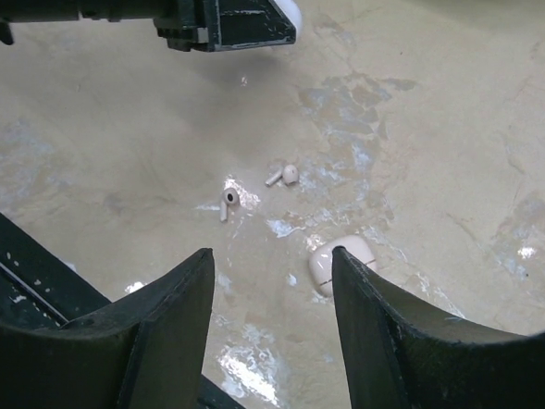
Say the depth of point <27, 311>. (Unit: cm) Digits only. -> 32.0
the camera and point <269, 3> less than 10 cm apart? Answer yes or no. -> No.
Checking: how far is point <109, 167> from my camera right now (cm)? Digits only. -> 35.6
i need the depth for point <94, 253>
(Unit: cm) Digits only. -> 33.4
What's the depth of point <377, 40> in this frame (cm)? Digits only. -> 37.7
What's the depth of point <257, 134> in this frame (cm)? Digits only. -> 35.6
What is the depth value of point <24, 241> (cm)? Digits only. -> 34.1
